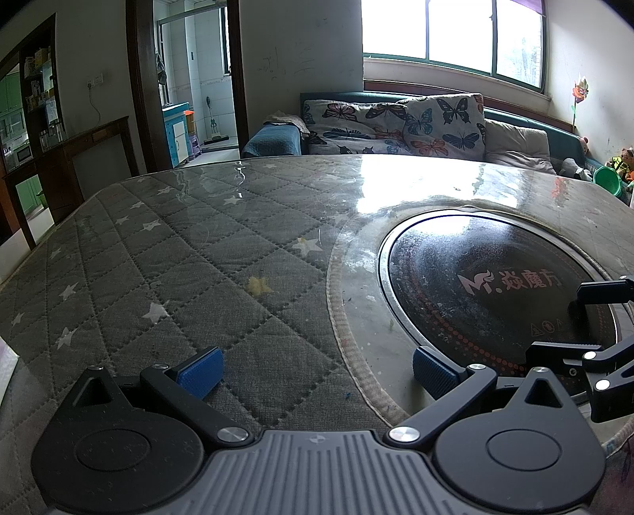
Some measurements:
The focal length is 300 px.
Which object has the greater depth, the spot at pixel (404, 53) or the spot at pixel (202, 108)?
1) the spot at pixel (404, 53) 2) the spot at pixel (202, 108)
2) the spot at pixel (202, 108)
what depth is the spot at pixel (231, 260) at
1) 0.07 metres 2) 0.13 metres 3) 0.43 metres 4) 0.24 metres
4) 0.24 metres
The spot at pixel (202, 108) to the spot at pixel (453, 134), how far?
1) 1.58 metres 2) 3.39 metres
2) 3.39 metres
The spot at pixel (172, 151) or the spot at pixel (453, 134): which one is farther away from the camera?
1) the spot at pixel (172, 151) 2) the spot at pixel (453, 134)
1) the spot at pixel (172, 151)
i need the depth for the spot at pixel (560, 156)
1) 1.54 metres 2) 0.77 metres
1) 1.54 metres
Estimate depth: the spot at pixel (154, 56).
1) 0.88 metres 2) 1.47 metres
2) 1.47 metres
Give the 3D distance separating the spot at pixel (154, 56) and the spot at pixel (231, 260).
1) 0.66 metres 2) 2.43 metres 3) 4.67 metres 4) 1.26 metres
2) 2.43 metres
